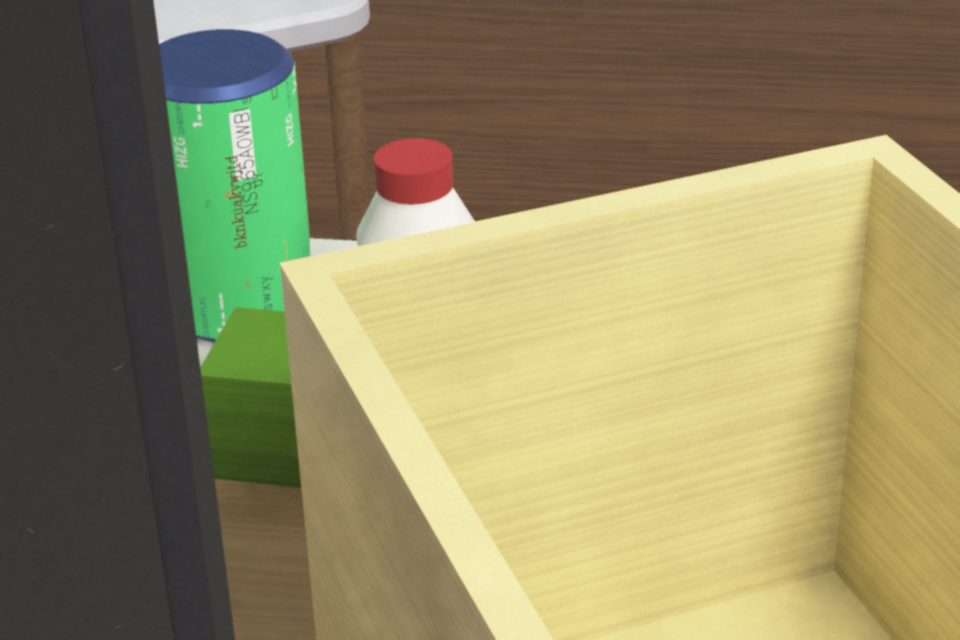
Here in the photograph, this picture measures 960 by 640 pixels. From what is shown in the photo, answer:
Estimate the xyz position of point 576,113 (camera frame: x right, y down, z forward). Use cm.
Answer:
(12.0, -25.7, 238.2)

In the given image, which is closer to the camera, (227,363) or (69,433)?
(69,433)

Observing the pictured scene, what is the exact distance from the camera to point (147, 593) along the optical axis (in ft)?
1.223

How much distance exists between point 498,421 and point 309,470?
0.062 metres

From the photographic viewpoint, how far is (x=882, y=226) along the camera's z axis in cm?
60.0

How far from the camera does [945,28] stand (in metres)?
2.567

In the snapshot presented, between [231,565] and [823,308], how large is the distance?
0.238 m

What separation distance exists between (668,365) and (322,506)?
0.121 meters

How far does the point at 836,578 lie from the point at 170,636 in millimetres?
360

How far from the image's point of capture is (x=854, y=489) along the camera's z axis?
2.156 feet

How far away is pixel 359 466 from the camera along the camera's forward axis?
1.667 ft

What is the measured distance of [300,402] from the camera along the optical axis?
0.567 metres

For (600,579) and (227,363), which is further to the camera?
(227,363)

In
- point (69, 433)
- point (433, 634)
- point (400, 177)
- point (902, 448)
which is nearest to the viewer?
point (69, 433)

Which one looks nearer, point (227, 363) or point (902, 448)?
point (902, 448)

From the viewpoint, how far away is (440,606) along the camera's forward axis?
1.496 feet

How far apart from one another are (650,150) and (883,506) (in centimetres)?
167.7

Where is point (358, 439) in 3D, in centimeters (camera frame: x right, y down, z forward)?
(-3.2, 3.1, 50.2)

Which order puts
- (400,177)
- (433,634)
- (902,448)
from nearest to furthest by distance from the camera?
(433,634) → (902,448) → (400,177)

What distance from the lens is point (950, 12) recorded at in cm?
261.1

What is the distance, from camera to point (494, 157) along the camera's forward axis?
7.511ft

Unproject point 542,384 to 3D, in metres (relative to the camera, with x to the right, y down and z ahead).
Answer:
(0.019, 0.020, 0.594)

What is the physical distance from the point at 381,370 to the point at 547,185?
5.692 feet
